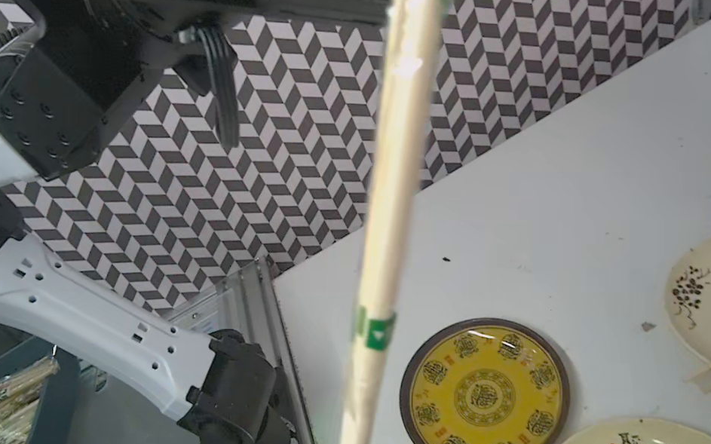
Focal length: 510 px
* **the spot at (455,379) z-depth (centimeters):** 50.8
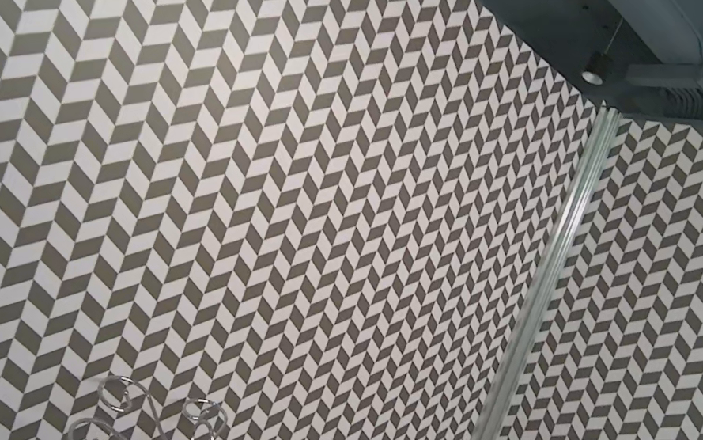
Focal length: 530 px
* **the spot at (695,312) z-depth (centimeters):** 74.0
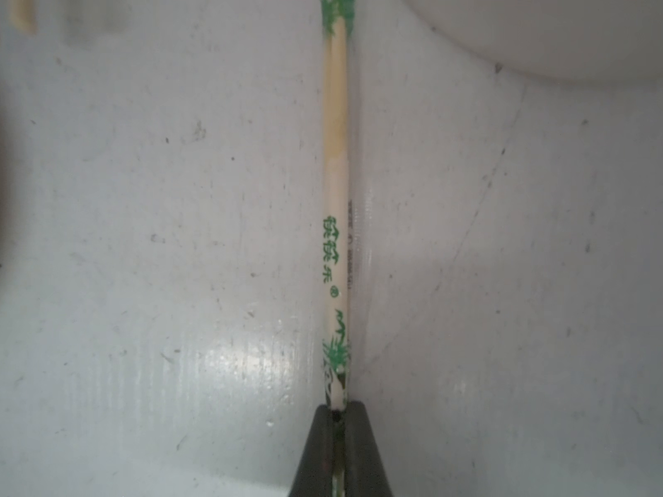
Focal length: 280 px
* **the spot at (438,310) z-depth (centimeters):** 8.7
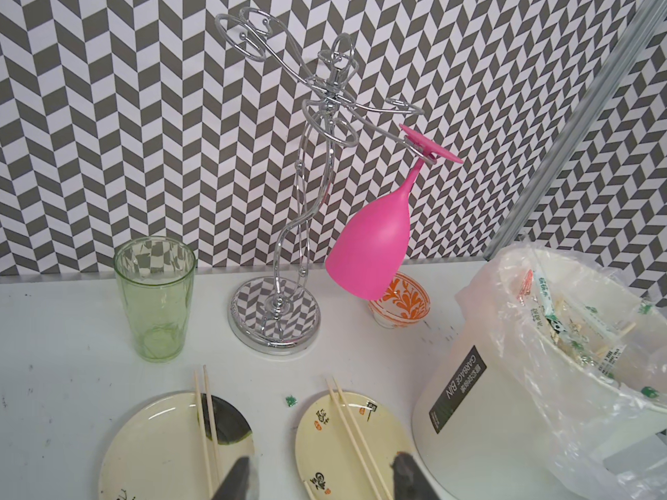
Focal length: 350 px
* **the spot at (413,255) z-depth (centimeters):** 80.3
